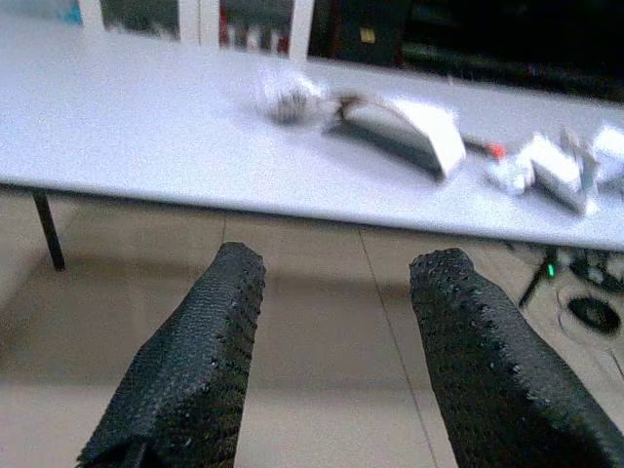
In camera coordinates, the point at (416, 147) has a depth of 53cm.
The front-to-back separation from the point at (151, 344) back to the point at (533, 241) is 34cm.
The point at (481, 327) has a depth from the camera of 7cm.
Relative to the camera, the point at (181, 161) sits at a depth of 41cm.
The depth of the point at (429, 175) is 48cm.
